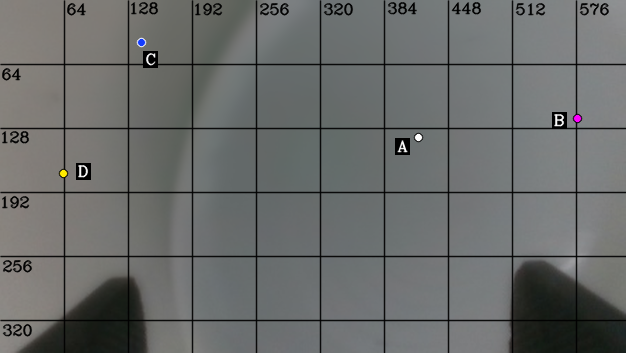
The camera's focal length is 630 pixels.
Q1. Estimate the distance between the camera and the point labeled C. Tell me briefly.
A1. Approximately 17.5 centimeters.

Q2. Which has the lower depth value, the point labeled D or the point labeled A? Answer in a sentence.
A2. The point labeled D is closest.

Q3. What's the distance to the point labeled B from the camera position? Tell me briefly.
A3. Roughly 22.8 centimeters.

